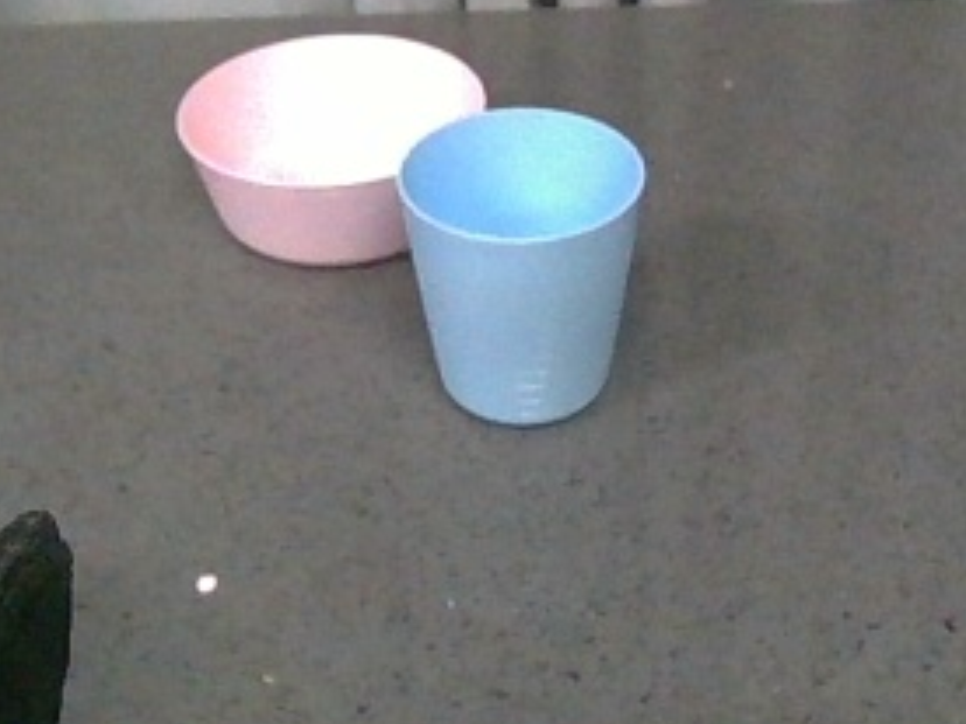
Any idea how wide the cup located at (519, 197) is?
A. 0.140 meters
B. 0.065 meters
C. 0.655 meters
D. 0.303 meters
B. 0.065 meters
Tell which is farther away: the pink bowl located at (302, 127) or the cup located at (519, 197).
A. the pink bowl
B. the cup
A. the pink bowl
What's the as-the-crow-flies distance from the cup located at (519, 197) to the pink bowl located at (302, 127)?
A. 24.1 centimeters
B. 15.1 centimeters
B. 15.1 centimeters
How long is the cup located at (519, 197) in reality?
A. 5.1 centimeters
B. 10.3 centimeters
B. 10.3 centimeters
